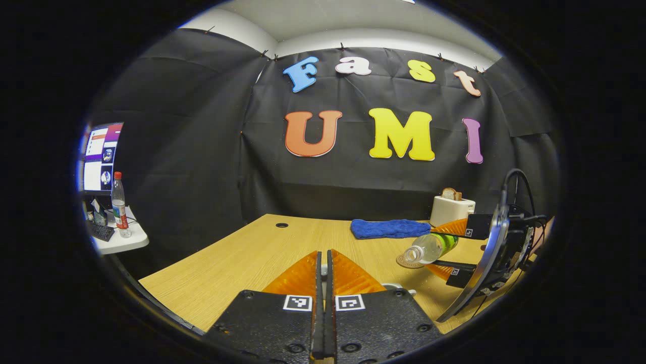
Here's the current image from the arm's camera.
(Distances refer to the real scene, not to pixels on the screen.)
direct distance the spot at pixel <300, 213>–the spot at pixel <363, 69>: 40.1 inches
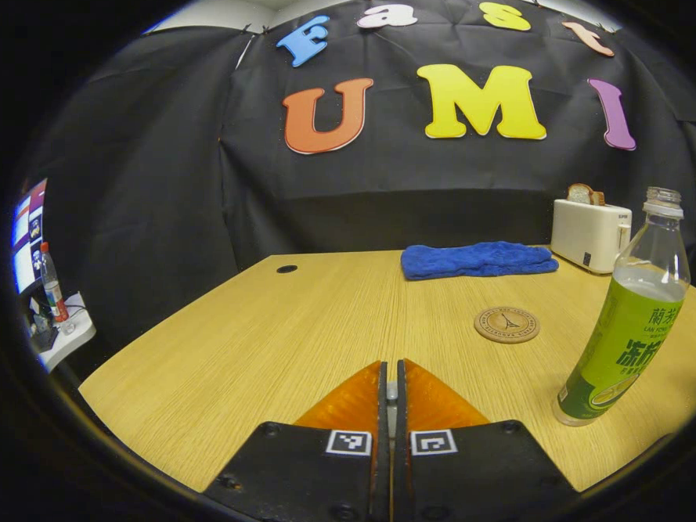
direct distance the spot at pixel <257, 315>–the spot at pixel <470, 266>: 15.4 inches
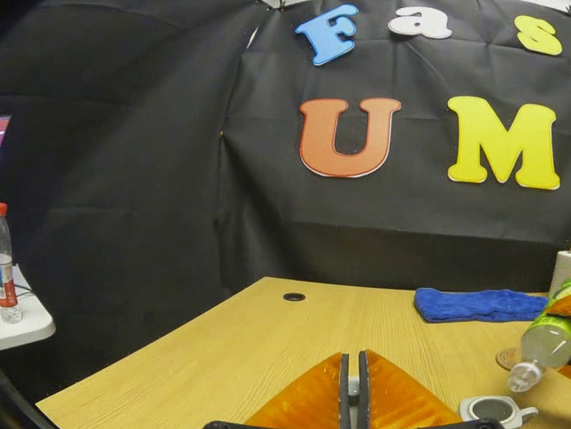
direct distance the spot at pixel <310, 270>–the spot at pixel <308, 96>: 24.6 inches
